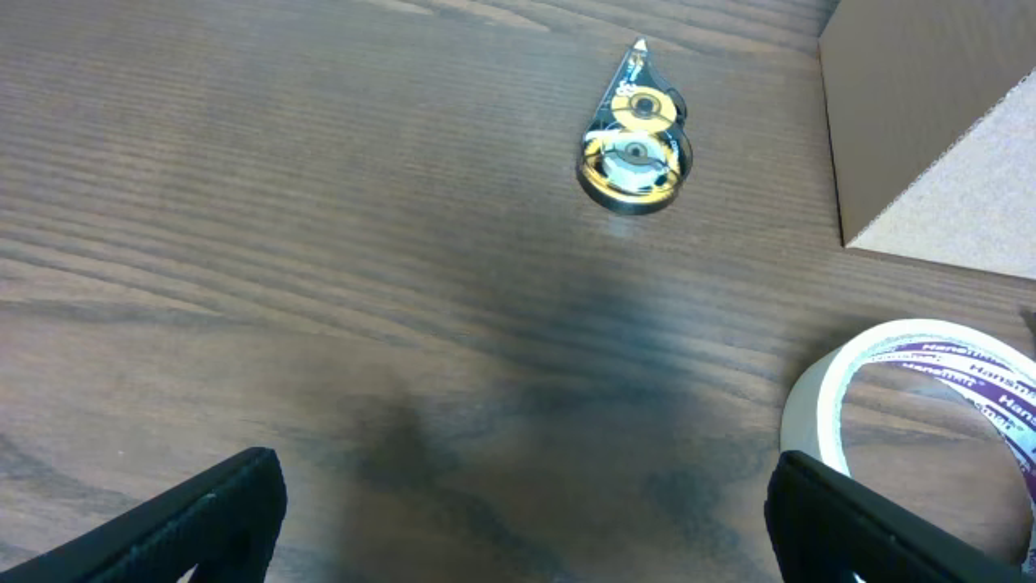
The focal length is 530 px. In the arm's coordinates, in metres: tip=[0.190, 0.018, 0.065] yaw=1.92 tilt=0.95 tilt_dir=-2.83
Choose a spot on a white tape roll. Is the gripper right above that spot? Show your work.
White tape roll: at (965, 358)
Going straight down, the gripper lands at: (507, 517)
Gap right in the image ≈ 0.152 m
Gap up in the image ≈ 0.049 m
Image right, in the arm's axes = (cos(yaw), sin(yaw)) = (cos(1.92), sin(1.92)) = (-0.342, 0.940)
Image up, in the arm's axes = (-sin(yaw), cos(yaw)) = (-0.940, -0.342)
Move = gap right × image right + gap up × image up = 0.152 × (-0.342, 0.940) + 0.049 × (-0.940, -0.342) = (-0.098, 0.126) m
Goal = tip + move = (0.190, 0.018) + (-0.098, 0.126) = (0.092, 0.144) m
Length of the move = √((-0.098)² + 0.126²) = 0.160 m
Lined up (within 0.02 m)? 0.160 ≥ 0.02, so no
